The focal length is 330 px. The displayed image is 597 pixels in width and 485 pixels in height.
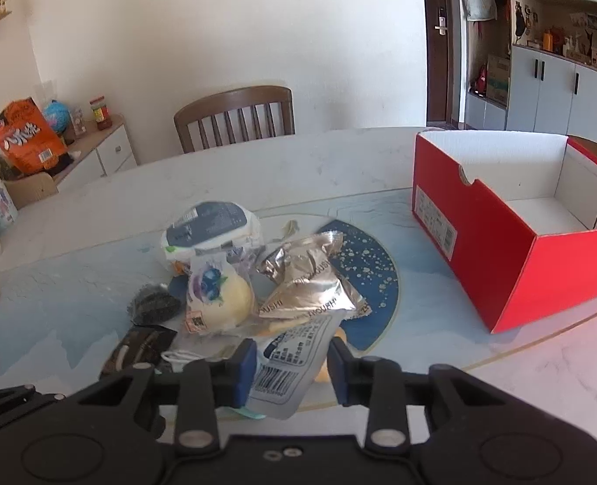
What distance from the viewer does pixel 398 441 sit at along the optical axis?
0.052 m

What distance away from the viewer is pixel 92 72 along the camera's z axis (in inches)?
39.46

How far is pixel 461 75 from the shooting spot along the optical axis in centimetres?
250.7

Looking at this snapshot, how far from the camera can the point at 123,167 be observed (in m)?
1.130

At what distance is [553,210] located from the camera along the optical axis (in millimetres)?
382

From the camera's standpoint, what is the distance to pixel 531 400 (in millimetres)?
188

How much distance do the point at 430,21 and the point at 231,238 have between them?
316.0 centimetres

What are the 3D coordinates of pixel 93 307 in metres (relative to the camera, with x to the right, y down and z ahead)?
(-0.245, 0.073, 0.329)

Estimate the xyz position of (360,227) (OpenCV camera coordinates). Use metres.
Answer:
(0.075, -0.018, 0.393)

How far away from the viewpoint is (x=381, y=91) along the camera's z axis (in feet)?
4.090

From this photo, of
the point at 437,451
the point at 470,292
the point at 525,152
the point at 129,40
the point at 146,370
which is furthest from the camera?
the point at 129,40

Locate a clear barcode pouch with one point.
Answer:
[290, 364]

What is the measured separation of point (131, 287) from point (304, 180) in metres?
0.300

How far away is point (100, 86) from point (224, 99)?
1.796 ft

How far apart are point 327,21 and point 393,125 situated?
0.542m

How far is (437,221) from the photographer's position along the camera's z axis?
1.098ft

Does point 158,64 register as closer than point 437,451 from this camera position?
No

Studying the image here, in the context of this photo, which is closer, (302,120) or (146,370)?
(146,370)
